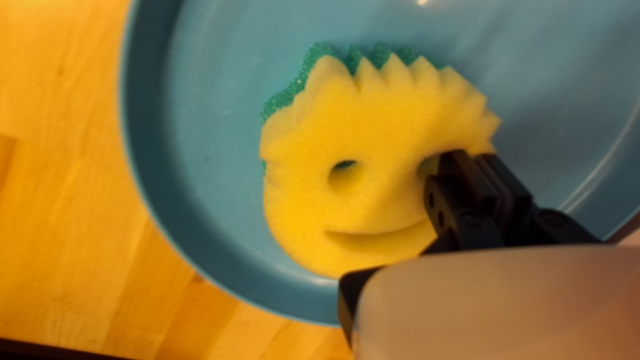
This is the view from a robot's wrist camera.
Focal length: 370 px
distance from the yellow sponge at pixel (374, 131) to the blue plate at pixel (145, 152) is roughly 0.093 metres
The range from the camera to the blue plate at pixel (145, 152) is 0.152 metres.
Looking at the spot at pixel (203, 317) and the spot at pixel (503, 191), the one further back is the spot at pixel (203, 317).
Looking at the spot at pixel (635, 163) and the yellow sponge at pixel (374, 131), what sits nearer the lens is the yellow sponge at pixel (374, 131).
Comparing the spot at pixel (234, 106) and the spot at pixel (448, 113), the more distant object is the spot at pixel (234, 106).
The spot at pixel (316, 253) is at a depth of 0.162 metres.
